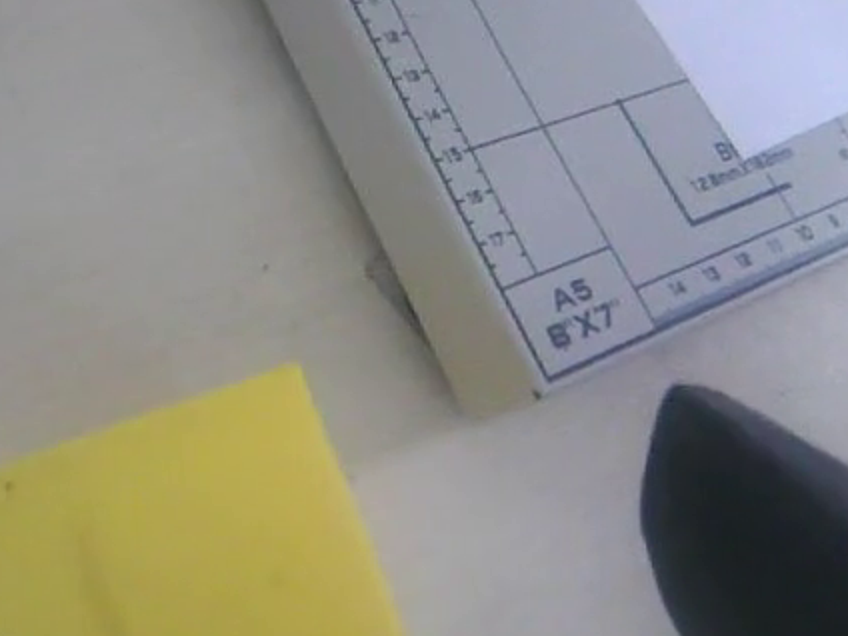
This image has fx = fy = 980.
<question>Vertical offset of the paper at x=157, y=589 w.r.t. gripper axis, end-effector frame.
A: down 2.3 centimeters B: up 2.3 centimeters</question>
<answer>A: down 2.3 centimeters</answer>
<question>Right or left: which way to slide the gripper toward the paper at x=157, y=589?
A: right B: left</question>
<answer>B: left</answer>
<question>Along the approach axis only, how far from the fingertips to the paper at x=157, y=589 in cm?</question>
<answer>1.1 centimeters</answer>
